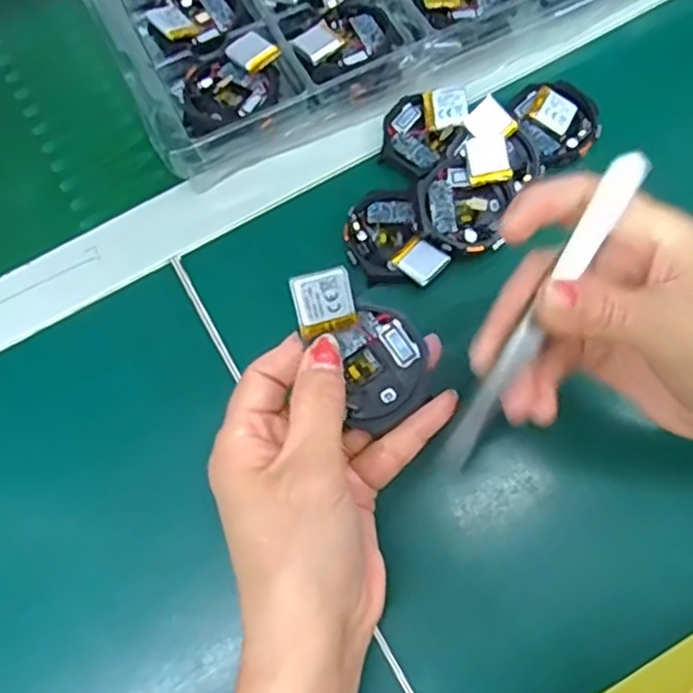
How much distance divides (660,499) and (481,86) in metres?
0.242

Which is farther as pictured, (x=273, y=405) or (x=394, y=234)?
(x=394, y=234)

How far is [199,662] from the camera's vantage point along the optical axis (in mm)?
301

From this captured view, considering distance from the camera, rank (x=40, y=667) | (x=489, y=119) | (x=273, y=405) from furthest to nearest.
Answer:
(x=489, y=119)
(x=40, y=667)
(x=273, y=405)

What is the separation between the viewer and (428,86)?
0.383 m

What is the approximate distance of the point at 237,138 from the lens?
0.367 m

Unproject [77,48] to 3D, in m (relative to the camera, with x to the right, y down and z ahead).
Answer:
(-0.169, -0.187, 0.428)

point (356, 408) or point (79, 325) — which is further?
point (79, 325)

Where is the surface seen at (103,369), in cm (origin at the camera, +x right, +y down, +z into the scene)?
(-12.7, 1.2, 35.5)

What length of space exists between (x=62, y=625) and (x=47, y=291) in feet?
0.551

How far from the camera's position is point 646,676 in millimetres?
292

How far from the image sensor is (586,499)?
0.350 m

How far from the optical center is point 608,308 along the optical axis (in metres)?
0.222

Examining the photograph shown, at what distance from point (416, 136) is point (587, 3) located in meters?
0.133

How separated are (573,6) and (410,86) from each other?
0.355ft

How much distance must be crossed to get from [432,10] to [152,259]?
20.5 centimetres

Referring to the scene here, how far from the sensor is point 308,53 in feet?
1.191

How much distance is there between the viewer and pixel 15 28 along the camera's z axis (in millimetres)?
440

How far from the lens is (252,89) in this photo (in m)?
0.366

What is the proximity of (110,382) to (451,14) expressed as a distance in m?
0.273

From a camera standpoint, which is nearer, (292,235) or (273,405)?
(273,405)

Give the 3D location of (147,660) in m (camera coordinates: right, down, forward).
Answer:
(-0.089, 0.141, 0.304)

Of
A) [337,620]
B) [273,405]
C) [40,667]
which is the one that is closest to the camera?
[337,620]
